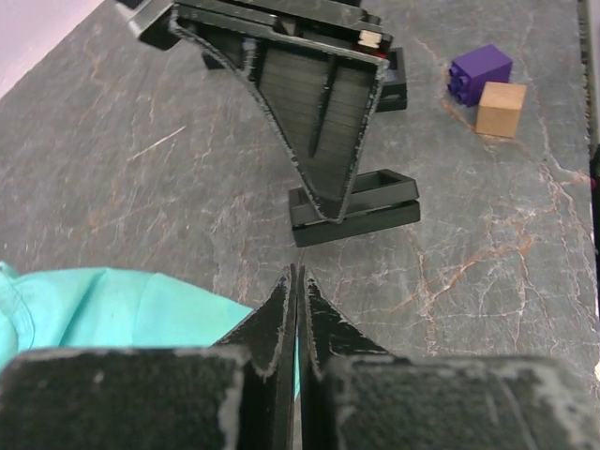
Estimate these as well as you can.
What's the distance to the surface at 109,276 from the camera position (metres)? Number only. 0.324
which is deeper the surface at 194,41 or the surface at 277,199 surface at 277,199
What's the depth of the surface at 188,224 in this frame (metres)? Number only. 0.349
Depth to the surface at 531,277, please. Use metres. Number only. 0.256
